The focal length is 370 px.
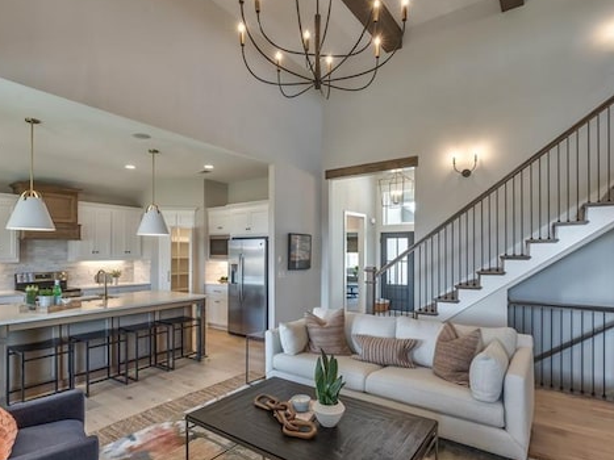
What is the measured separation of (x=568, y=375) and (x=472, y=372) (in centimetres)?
310

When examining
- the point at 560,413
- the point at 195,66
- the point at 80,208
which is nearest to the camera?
the point at 560,413

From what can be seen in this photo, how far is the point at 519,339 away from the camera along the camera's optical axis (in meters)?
3.28

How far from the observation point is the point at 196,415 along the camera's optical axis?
238cm

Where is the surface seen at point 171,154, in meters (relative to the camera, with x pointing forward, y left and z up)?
(5.15, 1.87, 1.04)

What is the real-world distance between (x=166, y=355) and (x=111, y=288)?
264 centimetres

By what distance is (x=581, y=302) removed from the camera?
4782 millimetres

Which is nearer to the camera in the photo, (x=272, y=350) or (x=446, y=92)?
(x=272, y=350)

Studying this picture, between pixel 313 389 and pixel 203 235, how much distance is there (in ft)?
15.5

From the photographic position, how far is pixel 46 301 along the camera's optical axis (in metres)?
3.91

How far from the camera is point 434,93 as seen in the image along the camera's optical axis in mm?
5554

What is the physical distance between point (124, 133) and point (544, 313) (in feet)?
18.6

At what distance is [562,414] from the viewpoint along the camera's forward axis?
3.50m

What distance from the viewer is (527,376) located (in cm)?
269

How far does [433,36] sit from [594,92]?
88.7 inches

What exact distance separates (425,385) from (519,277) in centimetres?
203

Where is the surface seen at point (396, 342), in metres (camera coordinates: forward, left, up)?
(3.43, -0.82, -1.03)

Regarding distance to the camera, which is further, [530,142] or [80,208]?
[80,208]

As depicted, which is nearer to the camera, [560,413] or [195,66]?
[560,413]

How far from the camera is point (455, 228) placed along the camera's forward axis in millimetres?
5331

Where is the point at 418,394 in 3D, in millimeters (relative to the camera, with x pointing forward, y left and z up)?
(2918, -869, -1289)

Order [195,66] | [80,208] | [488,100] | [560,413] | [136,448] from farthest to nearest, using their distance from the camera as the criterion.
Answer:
[80,208], [488,100], [195,66], [560,413], [136,448]

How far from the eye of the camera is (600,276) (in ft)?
15.4
